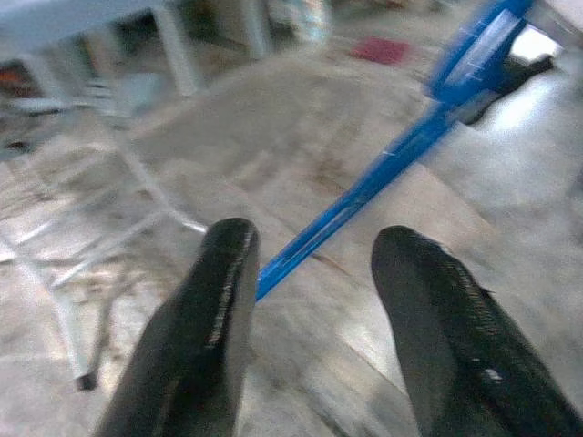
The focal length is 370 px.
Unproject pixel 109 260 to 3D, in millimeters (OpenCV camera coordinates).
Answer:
(-525, 123, 1050)

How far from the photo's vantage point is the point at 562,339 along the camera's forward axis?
0.81 metres

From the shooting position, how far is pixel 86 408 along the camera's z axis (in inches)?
31.40

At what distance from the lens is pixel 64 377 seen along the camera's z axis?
0.84 meters

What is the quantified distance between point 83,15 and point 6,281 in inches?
35.87

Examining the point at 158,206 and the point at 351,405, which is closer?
the point at 351,405

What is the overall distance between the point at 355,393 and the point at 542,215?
72.0cm

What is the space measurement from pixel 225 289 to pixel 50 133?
979 millimetres

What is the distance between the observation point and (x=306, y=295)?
0.93 m

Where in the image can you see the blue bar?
(365,191)

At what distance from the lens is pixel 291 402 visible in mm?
781

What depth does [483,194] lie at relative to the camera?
43.27 inches

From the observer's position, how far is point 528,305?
86.2 cm

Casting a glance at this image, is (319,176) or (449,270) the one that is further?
(319,176)

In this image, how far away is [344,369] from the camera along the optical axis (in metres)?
0.82

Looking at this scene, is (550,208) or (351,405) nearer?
(351,405)

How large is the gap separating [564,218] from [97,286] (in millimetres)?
1282

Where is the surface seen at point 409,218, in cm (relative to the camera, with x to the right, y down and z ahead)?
(32.6, 0.1, 105.4)
